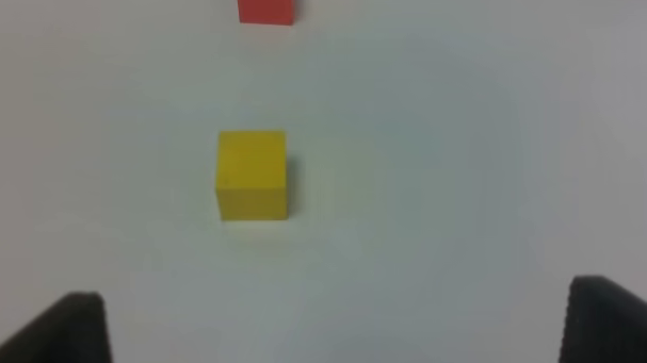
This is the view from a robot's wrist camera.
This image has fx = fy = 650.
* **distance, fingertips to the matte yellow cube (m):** 0.244
